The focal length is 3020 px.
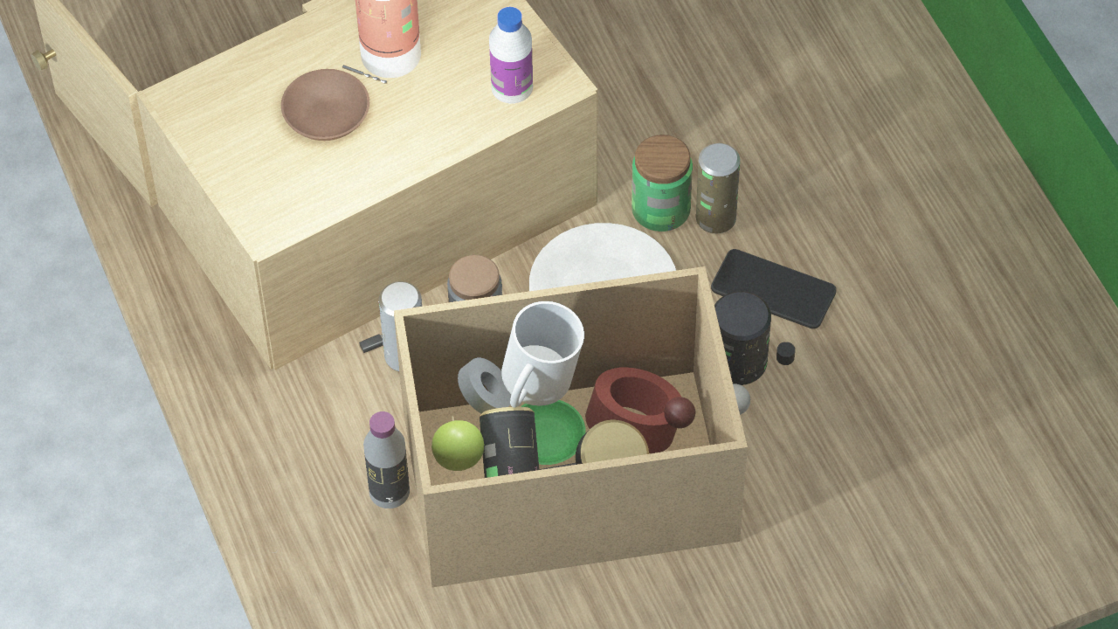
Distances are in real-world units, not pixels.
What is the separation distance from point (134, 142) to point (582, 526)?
79.5 cm

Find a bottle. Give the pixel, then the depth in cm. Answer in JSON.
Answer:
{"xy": [511, 58], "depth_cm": 370.4}

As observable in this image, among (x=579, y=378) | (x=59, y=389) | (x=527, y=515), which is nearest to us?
(x=527, y=515)

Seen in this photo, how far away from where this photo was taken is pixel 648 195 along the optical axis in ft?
12.773

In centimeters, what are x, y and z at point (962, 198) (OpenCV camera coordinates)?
(53.1, -15.2, 398.4)

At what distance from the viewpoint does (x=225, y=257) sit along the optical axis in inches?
148.55

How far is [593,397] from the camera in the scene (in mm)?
3723

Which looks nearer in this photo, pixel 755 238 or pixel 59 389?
pixel 755 238

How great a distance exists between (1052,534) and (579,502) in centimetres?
59.9

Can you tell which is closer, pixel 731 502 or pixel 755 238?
pixel 731 502

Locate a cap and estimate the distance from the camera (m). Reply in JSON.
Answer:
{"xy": [785, 353], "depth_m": 3.827}

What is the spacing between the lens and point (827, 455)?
3764mm

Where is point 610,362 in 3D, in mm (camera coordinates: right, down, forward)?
(64, 61, 3782)

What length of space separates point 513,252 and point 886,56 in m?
0.600

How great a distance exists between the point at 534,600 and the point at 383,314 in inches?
15.88

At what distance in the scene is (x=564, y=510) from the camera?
11.696 feet

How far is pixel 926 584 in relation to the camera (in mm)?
3660

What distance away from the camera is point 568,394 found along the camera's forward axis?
381.5cm

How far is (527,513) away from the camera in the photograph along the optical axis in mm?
3556
